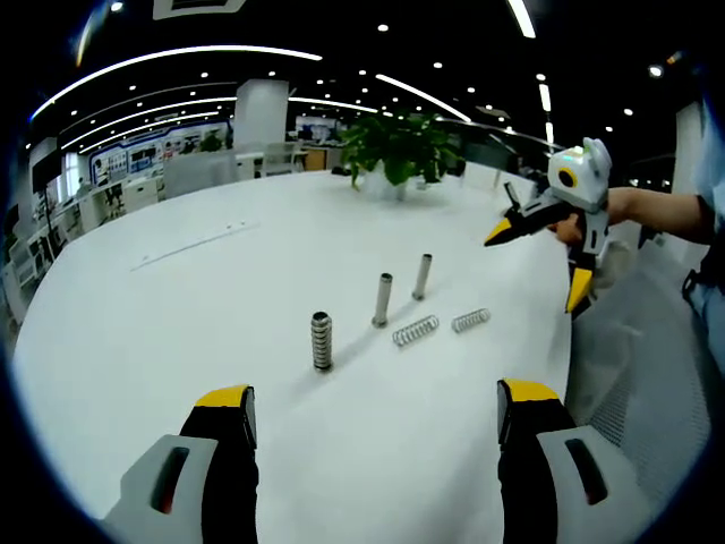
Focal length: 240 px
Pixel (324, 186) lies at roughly 82.9 centimeters from the camera.
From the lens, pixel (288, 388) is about 17.3 centimeters away.
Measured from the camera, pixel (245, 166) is 218.8 centimeters away.
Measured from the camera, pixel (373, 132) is 59.7 centimeters away.
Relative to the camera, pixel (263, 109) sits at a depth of 396.7 centimeters.
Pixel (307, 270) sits 33.1 centimeters from the camera.
